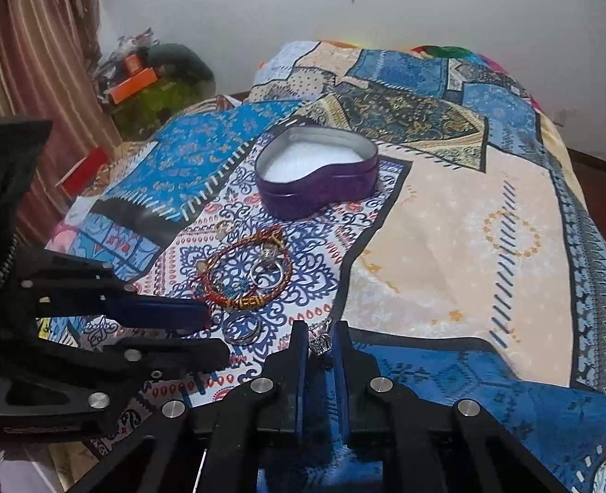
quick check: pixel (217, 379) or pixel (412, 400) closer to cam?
pixel (412, 400)
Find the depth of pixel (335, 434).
92 mm
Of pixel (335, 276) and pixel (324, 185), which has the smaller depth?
pixel (335, 276)
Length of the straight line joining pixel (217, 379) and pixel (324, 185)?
148 mm
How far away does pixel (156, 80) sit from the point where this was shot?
1237 mm
